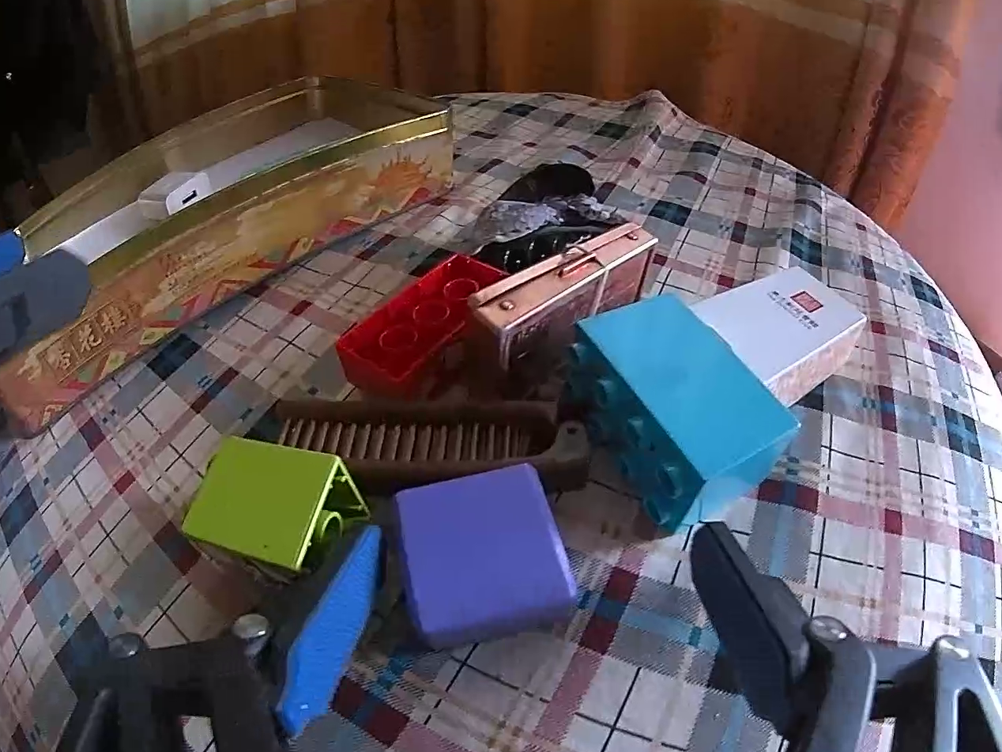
Operator: Can you estimate how wide the purple cube actually is?
Robot: 38 mm.
Operator: i need the depth for the big teal plastic building brick at <690, 422>
Robot: 120 mm.
Operator: depth of the gold tin tray at <155, 280>
Robot: 156 mm.
Operator: Give me the range from the camera to the plaid cloth at <598, 747>.
Robot: 90 mm.
